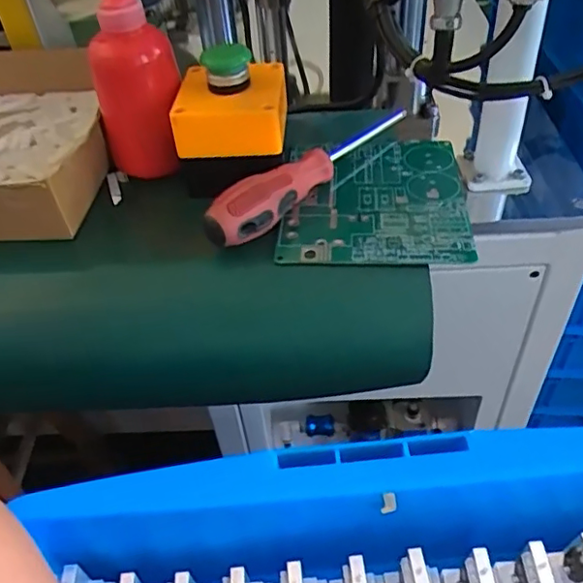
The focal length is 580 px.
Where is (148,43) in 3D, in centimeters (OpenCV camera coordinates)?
(-9.5, -16.5, 38.2)

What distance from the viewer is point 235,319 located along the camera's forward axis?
0.36 m

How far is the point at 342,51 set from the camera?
580 mm

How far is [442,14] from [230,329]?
0.22 metres

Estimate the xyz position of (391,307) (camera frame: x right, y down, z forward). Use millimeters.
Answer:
(60, 10, 345)

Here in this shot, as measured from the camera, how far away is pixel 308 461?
12.75 inches

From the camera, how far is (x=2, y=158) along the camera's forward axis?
1.489ft

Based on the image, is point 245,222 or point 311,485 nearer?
point 311,485

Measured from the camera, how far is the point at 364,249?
0.36 m

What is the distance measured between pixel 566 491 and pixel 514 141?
0.36m

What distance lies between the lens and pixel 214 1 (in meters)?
0.65

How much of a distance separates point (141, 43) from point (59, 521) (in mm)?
296

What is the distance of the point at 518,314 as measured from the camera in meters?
0.62

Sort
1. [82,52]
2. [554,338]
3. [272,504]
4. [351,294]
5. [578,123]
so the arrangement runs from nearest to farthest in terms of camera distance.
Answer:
[272,504] < [351,294] < [82,52] < [554,338] < [578,123]

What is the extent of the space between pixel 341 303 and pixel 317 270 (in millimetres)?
25

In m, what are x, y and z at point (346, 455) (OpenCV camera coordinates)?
(0.031, 0.093, 0.325)

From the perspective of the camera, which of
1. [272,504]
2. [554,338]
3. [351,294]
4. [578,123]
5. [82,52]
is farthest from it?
[578,123]

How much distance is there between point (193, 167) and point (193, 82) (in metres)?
0.06

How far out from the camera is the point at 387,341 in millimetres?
350

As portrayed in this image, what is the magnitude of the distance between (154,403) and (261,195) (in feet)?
0.53

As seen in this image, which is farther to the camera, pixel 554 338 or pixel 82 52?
pixel 554 338

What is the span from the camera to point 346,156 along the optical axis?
43.3cm

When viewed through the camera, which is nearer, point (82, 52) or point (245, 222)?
point (245, 222)
